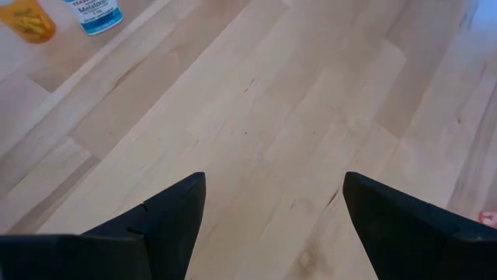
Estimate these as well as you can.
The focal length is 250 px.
Q: In this photo, with respect to the orange bottle at (x=23, y=15), does the white bottle at (x=99, y=15) appear left or right?
A) right B) left
A: A)
Q: If the gripper moves 30 centimetres straight forward, do its fingertips undershoot the position level with the orange bottle at (x=23, y=15)?
A) No B) Yes
A: A)
